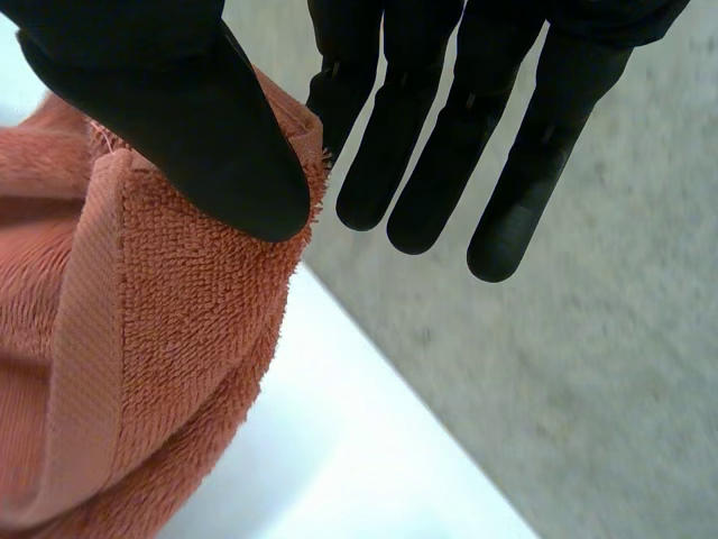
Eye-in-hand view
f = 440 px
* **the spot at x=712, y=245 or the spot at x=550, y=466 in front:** The spot at x=712, y=245.
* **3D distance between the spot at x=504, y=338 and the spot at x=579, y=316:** 4.0 in.
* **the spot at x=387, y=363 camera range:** 27.1 in.
